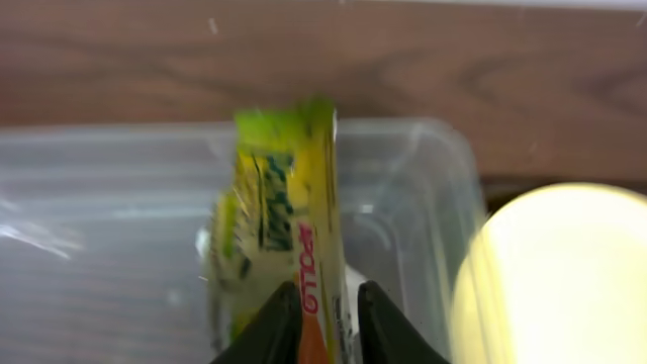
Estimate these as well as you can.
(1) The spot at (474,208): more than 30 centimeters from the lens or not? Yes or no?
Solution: no
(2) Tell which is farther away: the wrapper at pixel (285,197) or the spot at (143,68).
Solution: the spot at (143,68)
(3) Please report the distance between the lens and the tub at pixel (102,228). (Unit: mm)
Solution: 232 millimeters
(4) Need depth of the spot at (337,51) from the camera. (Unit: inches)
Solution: 11.6 inches
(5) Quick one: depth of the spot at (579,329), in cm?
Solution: 20.5 centimeters
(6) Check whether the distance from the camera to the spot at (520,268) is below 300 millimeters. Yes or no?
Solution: yes
